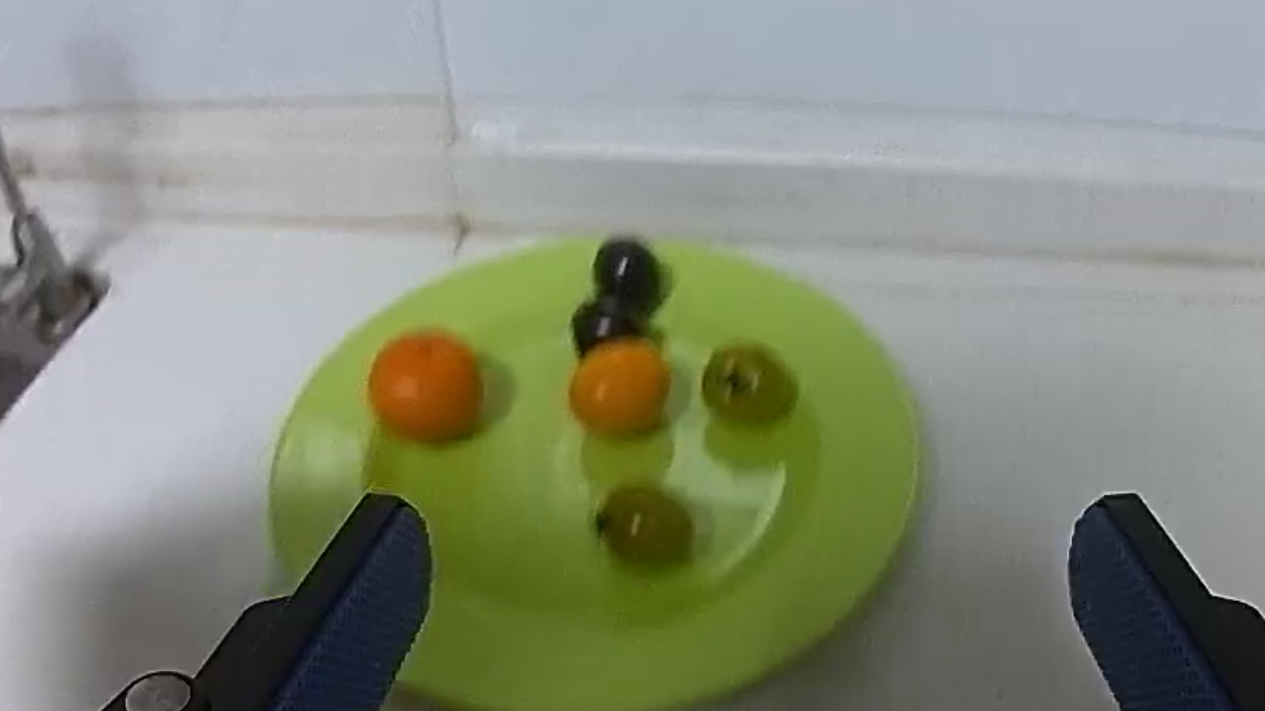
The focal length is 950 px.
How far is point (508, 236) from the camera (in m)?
0.43
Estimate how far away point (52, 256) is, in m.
0.38
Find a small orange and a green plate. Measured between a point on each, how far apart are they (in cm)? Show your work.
Small orange: at (425, 377), depth ≈ 29.9 cm
Green plate: at (545, 633), depth ≈ 24.6 cm
Difference in the image plane ≈ 8.2 cm
Depth difference = 29.9 - 24.6 = 5.3 cm
Distance = √(difference in the image plane² + depth difference²) = √(8.2² + 5.3²) = 9.8 cm
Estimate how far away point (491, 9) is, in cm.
39.1
